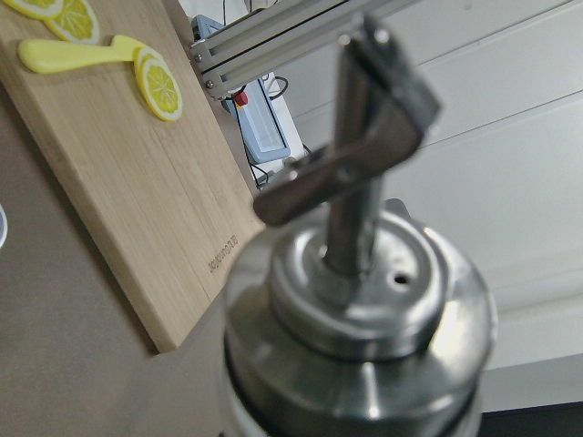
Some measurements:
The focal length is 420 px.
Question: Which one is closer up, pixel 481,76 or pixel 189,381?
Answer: pixel 189,381

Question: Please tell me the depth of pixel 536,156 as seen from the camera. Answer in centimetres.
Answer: roughly 216 cm

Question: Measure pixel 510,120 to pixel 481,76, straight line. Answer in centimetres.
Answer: roughly 27 cm

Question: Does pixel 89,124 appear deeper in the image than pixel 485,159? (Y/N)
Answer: N

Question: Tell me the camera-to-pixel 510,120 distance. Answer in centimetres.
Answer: roughly 214 cm

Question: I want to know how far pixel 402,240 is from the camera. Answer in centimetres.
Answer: roughly 14 cm

